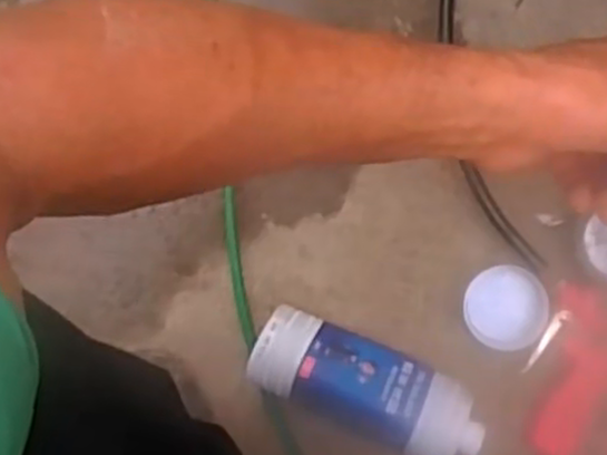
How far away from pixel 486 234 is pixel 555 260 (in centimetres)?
5.3

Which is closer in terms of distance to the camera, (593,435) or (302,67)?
(302,67)

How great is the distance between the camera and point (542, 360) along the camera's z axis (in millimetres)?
589

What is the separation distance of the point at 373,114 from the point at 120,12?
11.1cm

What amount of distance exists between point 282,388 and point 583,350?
0.214 m

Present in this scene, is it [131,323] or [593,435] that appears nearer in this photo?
[593,435]

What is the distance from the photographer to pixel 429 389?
0.572m

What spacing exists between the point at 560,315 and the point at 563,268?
0.033m

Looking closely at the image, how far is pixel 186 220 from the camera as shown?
657mm

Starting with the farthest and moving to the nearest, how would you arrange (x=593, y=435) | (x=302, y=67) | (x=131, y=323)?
(x=131, y=323) > (x=593, y=435) > (x=302, y=67)

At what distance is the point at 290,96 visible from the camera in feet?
1.051

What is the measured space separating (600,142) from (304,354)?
0.278 meters

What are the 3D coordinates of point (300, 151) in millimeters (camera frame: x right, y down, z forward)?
(-1, -31, 335)

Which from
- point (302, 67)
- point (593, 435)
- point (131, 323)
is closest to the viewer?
point (302, 67)

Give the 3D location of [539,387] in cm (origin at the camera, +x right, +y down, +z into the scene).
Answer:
(17.0, 11.4, 59.2)

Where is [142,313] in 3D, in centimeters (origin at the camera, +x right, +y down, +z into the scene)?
(-12.4, 6.6, 66.1)

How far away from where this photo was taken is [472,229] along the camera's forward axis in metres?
0.610

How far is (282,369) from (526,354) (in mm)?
174

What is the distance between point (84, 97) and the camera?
27.5 centimetres

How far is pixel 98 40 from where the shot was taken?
11.01 inches

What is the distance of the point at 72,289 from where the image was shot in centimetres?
68.2

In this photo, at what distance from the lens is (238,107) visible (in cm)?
30.7
